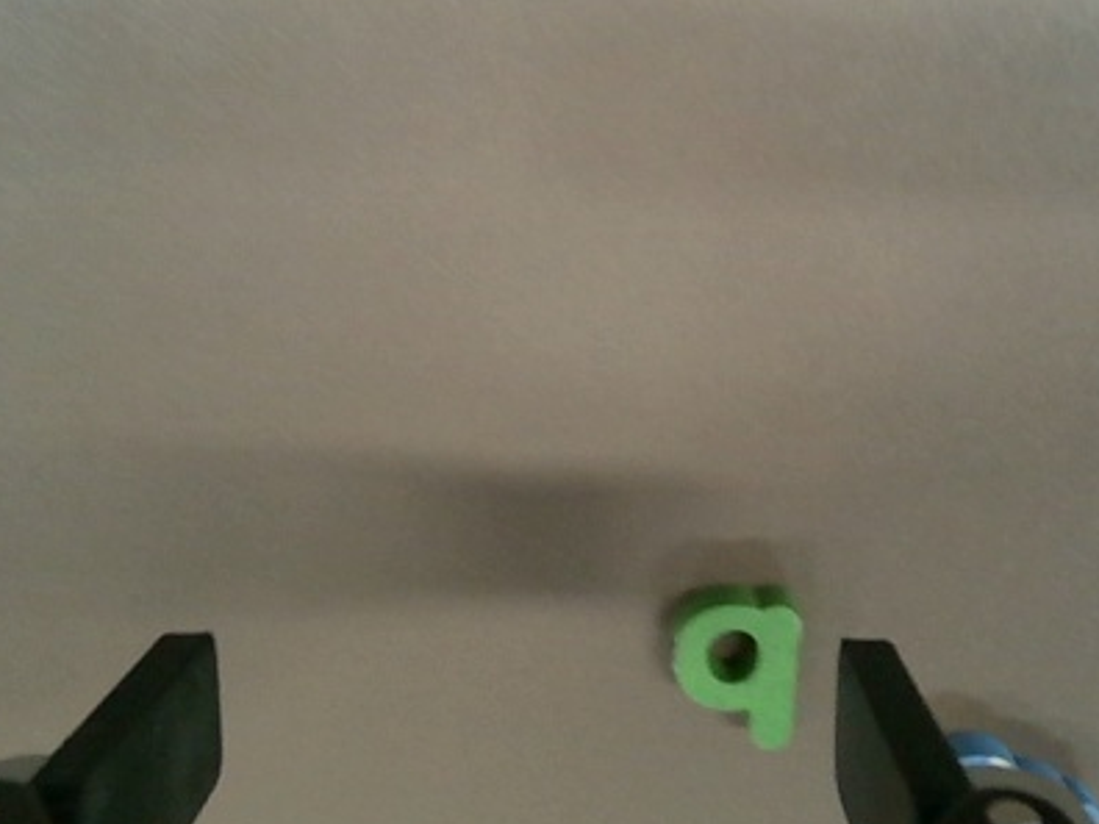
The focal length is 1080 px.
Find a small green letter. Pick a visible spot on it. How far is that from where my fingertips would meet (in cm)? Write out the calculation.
Where the fingertips would meet: pixel (527, 701), depth ≈ 16.4 cm
Small green letter: pixel (736, 636), depth ≈ 21.3 cm
Forward = object depth - fingertip depth = 21.3 - 16.4 = 4.9 cm
Right of the fingertips ≈ 3.9 cm
Down from the fingertips ≈ 0.6 cm
Distance = √(forward² + right² + down²) = √(4.9² + 3.9² + 0.6²) = 6.3 cm
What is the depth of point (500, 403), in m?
0.20
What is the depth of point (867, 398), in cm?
20.1
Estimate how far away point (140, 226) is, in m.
0.19
